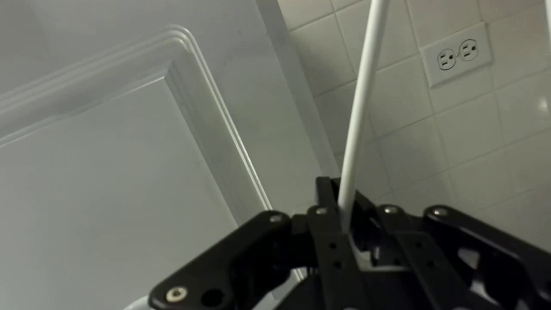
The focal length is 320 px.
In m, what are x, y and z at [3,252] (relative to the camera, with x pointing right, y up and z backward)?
(-0.213, -0.075, -0.246)

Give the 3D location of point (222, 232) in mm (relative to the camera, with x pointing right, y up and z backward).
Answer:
(-44, -60, -250)

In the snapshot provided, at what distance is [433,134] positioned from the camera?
559 millimetres

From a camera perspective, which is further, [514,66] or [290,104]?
[514,66]

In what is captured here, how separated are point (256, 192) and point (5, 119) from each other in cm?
17.9

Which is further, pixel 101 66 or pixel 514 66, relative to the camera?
pixel 514 66

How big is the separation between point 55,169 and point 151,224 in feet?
0.256

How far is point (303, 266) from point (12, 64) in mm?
226

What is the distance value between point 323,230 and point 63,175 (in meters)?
0.211

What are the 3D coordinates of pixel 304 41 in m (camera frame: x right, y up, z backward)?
(0.041, 0.184, -0.502)

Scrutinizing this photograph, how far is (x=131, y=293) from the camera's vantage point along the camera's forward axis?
0.265 meters

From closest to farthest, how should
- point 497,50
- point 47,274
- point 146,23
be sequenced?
1. point 146,23
2. point 47,274
3. point 497,50

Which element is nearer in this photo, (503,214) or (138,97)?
(138,97)

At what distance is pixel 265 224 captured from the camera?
0.115 meters

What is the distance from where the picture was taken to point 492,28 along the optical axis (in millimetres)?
519

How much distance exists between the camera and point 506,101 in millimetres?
554

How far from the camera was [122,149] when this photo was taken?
0.746ft

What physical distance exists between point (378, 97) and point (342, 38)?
114 mm

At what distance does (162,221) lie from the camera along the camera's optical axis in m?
0.246

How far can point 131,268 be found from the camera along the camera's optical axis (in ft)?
0.844

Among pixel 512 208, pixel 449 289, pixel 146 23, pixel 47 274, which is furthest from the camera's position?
pixel 512 208

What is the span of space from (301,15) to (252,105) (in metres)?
0.331

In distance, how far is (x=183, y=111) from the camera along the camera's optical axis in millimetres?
222
